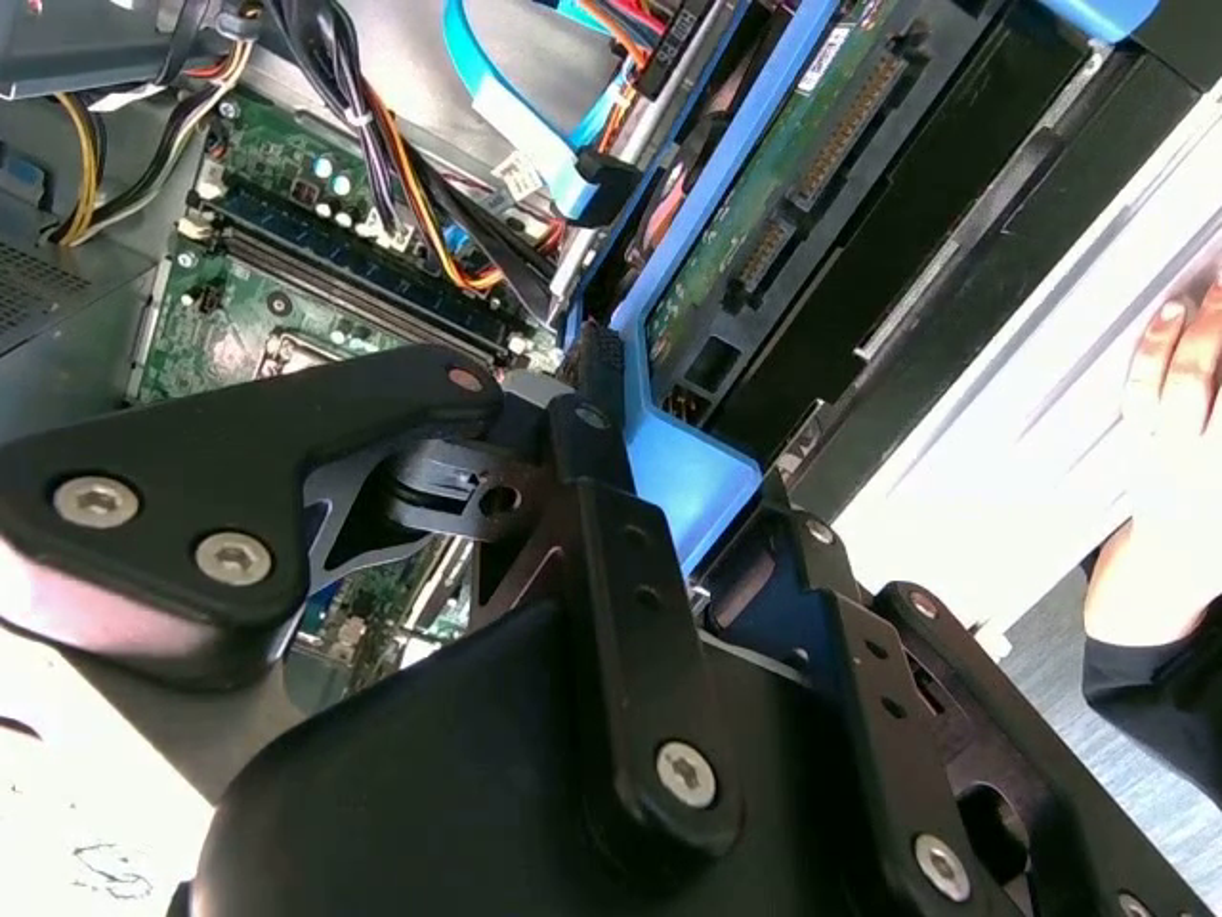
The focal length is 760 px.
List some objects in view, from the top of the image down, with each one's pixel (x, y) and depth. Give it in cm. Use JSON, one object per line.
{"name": "black power cable", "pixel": [184, 109], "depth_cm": 30.4}
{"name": "green circuit board", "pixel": [300, 159], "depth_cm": 32.1}
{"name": "green circuit board", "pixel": [222, 321], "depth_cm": 35.9}
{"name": "green circuit board", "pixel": [380, 595], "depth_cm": 44.5}

